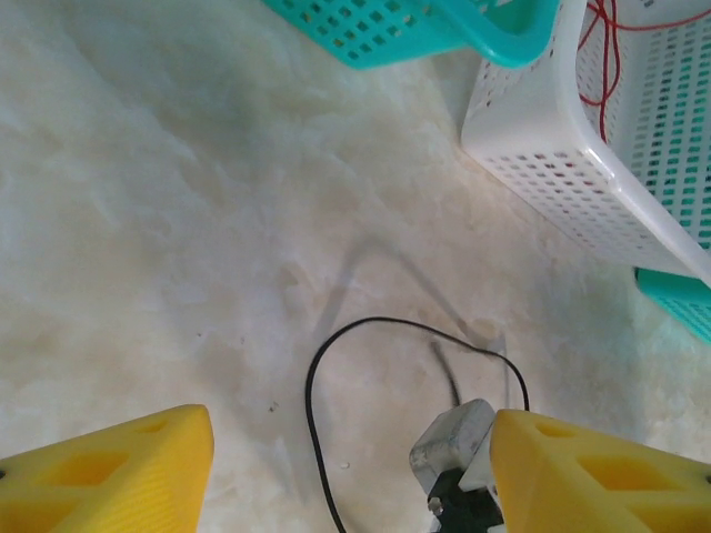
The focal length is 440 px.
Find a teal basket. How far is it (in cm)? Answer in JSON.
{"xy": [369, 33], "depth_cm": 21.3}
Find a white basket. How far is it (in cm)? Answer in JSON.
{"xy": [529, 127], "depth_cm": 23.4}
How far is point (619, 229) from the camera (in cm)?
29.6
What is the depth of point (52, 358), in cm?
17.4
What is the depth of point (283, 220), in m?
0.233
